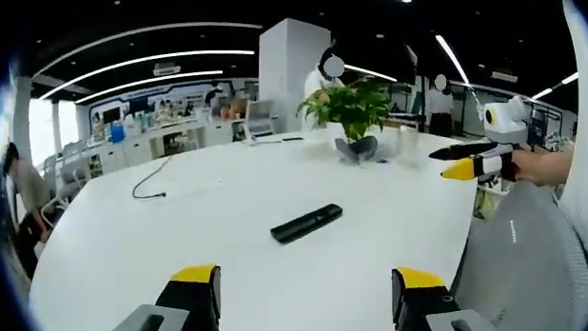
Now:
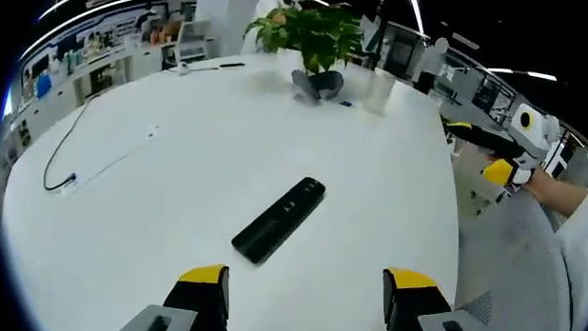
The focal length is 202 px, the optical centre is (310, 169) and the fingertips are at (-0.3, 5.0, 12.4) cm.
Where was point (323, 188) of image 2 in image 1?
[341, 210]
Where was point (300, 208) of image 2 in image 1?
[321, 219]
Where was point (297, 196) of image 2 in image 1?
[321, 212]
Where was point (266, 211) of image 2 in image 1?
[296, 219]
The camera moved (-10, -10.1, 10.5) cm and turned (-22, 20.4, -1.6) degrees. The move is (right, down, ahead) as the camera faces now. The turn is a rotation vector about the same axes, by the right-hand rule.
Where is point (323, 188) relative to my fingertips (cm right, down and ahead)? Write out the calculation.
In image 1: (341, 210)
Lens distortion: small
Corrected for the turn = (341, 210) rotated by (22, -20.4, 1.6) degrees = (267, 130)
Shift in y = 130 - 188 = -58 px
Pixels from centre = 130 - 169 = -39 px
Depth = (focal length * move down - pixels from centre * move ahead) / shift = (202 * (-10.1) - (-39) * 10.5) / (-58) = (-2040.2 - (-409.5)) / (-58) = -1630.7 / (-58) = 28.1 cm
Right of the camera = (x - centre x) * depth / focal length = (323 - 310) * 28.1 / 202 = 1.8 cm
Down from the camera = (y - centre y) * depth / focal length = (188 - 169) * 28.1 / 202 = 2.6 cm
Offset = (right, down, depth) - fingertips = (1.8, 2.6, 28.1) - (-0.3, 5.0, 12.4) = (2.1, -2.4, 15.7) cm
If I closed now, would that point be between the fingertips? no
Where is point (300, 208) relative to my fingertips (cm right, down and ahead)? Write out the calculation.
In image 1: (321, 219)
Lens distortion: small
Corrected for the turn = (321, 219) rotated by (22, -20.4, 1.6) degrees = (246, 139)
Shift in y = 139 - 208 = -69 px
Pixels from centre = 139 - 169 = -30 px
Depth = (focal length * move down - pixels from centre * move ahead) / shift = (202 * (-10.1) - (-30) * 10.5) / (-69) = (-2040.2 - (-315)) / (-69) = -1725.2 / (-69) = 25.0 cm
Right of the camera = (x - centre x) * depth / focal length = (300 - 310) * 25.0 / 202 = -1.2 cm
Down from the camera = (y - centre y) * depth / focal length = (208 - 169) * 25.0 / 202 = 4.8 cm
Offset = (right, down, depth) - fingertips = (-1.2, 4.8, 25.0) - (-0.3, 5.0, 12.4) = (-0.9, -0.2, 12.6) cm
If I closed now, would that point be between the fingertips? no
